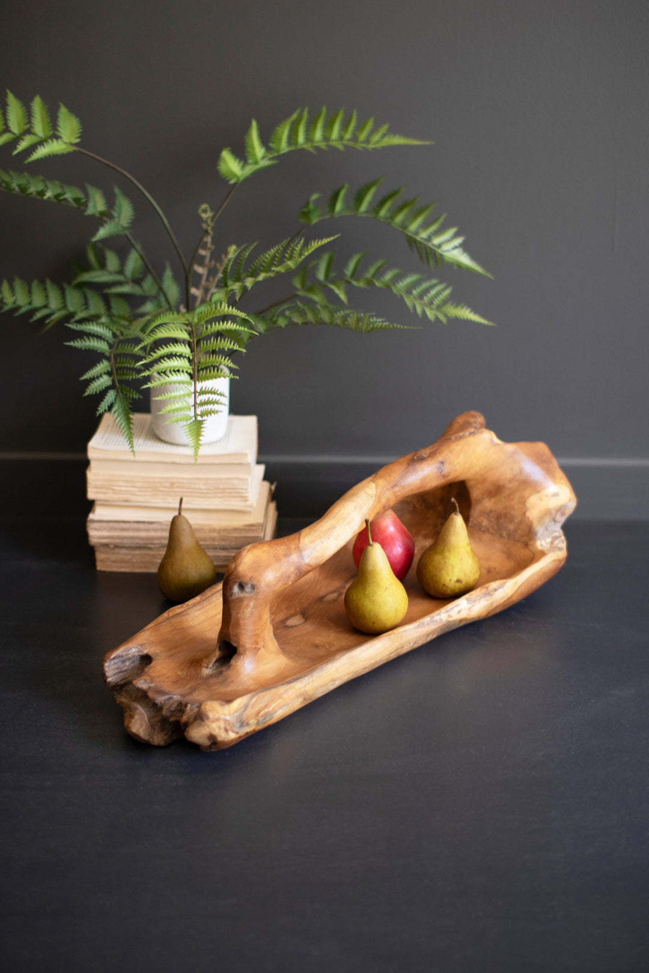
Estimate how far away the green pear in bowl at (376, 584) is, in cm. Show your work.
Opposite edges: (366, 520), (379, 633)
Physical span ~ 16.0 cm
Apparent span = sqrt((379 - 366)**2 + (633 - 520)**2) = 114 px
Focal length ~ 770 px
Distance from the camera = focal length * physical span / apparent span = 770 * 16.0 / 114 = 108.1 cm
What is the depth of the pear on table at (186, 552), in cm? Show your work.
Opposite edges: (178, 507), (214, 582)
Physical span ~ 13.5 cm
Apparent span = sqrt((214 - 178)**2 + (582 - 507)**2) = 83 px
Distance from the camera = focal length * physical span / apparent span = 770 * 13.5 / 83 = 125.2 cm
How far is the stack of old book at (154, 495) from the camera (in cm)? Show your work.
Opposite edges: (86, 491), (270, 491)
Physical span ~ 31.9 cm
Apparent span = 270 - 86 = 184 px
Distance from the camera = focal length * physical span / apparent span = 770 * 31.9 / 184 = 133.5 cm
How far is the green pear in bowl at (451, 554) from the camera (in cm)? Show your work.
Opposite edges: (451, 498), (451, 597)
Physical span ~ 15.2 cm
Apparent span = 597 - 498 = 99 px
Distance from the camera = focal length * physical span / apparent span = 770 * 15.2 / 99 = 118.2 cm
